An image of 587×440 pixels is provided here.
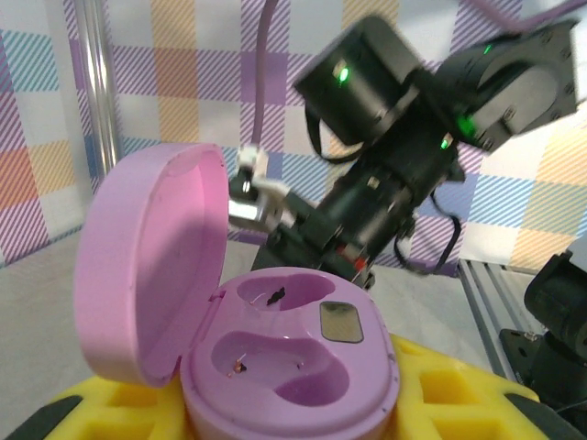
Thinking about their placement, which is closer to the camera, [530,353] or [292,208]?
[292,208]

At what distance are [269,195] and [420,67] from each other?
0.132m

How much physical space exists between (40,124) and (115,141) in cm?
15.0

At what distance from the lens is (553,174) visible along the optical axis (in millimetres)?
593

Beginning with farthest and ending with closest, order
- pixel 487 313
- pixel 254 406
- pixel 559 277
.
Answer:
pixel 487 313 → pixel 559 277 → pixel 254 406

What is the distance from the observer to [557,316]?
1.065ft

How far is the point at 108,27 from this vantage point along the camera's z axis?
68.7 cm

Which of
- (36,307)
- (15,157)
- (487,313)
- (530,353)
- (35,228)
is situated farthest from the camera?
(35,228)

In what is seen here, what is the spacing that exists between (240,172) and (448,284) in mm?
460

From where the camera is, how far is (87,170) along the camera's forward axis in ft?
2.436

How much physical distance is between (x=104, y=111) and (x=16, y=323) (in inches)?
17.74

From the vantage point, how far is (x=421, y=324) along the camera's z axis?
48.8 centimetres

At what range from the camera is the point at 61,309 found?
473 millimetres

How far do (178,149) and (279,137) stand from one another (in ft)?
2.103

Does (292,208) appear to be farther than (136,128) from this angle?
No

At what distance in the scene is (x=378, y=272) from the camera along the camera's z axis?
0.614 meters

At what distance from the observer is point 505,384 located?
63 mm

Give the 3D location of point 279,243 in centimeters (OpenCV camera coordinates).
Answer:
(-0.6, 1.4, 22.9)

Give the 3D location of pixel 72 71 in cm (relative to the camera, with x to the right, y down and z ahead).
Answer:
(-40.9, -28.5, 67.6)

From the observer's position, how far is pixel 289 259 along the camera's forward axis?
22.4cm

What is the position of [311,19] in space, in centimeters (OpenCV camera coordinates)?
(3.9, -33.8, 59.9)

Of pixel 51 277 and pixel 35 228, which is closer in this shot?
pixel 51 277

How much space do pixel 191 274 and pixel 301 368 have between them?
0.040m
